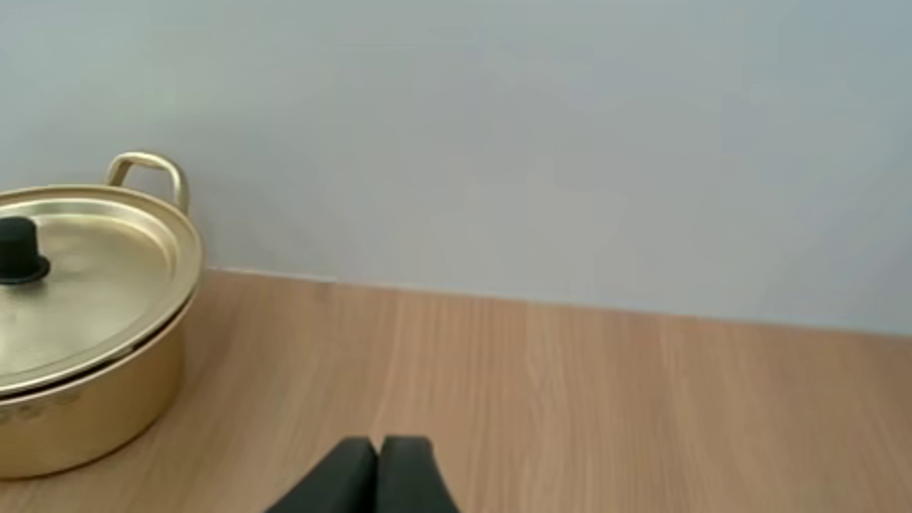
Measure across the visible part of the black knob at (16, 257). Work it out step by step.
Real span: about 3.1 cm
Edge pixels: (13, 217), (19, 282)
Apparent span = sqrt((19 - 13)^2 + (282 - 217)^2) = 65 px
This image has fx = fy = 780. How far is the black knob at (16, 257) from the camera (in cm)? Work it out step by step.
Depth = focal length * real span / apparent span = 780 * 3.1 / 65 = 37.2 cm
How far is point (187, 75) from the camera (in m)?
0.432
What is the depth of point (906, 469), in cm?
40.5
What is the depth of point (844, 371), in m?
0.467
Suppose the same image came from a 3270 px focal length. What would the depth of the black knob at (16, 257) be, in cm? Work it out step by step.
Depth = focal length * real span / apparent span = 3270 * 3.1 / 65 = 156.0 cm
